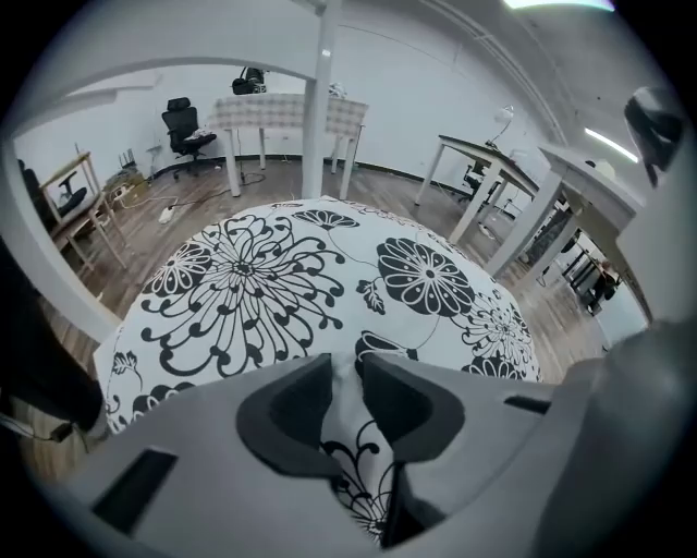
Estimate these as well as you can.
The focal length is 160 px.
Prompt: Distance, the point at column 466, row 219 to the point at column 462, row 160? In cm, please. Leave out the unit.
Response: 275.2

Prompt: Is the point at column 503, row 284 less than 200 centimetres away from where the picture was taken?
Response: Yes.

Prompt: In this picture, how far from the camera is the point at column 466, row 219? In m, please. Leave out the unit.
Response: 1.099

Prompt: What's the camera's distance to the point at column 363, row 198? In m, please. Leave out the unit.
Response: 1.513

